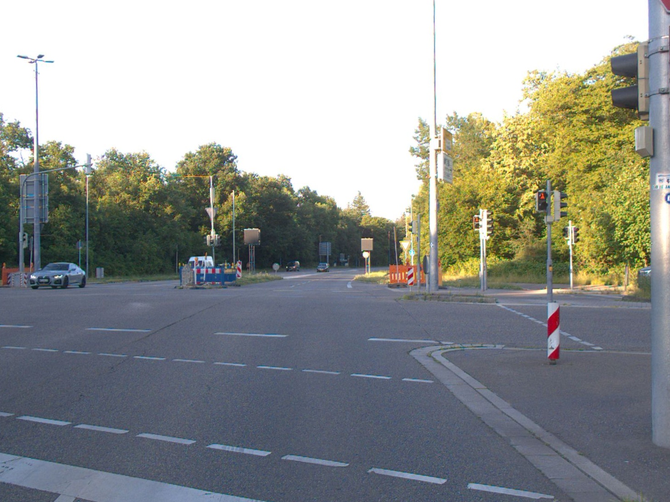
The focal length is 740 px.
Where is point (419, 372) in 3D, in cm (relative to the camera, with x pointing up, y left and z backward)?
(-149, -109, -959)

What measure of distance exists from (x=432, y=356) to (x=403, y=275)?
92.6 feet

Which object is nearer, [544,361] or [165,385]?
[165,385]

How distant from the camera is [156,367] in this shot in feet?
32.6

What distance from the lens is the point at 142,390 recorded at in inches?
325

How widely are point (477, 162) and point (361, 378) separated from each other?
68301 mm

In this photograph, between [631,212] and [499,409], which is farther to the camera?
[631,212]

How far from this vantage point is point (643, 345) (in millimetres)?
12029

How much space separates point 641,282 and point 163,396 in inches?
712

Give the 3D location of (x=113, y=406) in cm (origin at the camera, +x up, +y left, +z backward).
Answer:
(-150, 223, -745)

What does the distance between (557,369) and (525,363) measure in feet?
1.65

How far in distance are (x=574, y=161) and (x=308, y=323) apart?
135ft

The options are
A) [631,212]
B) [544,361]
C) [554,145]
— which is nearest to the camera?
[544,361]

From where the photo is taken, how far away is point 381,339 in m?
13.1

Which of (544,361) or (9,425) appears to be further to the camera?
(544,361)

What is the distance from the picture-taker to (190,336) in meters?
13.9

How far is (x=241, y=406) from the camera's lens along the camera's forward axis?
294 inches

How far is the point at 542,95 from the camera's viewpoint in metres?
66.0

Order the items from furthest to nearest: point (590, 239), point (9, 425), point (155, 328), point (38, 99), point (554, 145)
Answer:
point (554, 145)
point (38, 99)
point (590, 239)
point (155, 328)
point (9, 425)

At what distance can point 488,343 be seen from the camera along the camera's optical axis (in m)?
12.6

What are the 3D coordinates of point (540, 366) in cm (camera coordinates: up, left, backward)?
(-149, -278, -1008)

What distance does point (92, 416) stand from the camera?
701cm

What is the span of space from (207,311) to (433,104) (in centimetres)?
1841
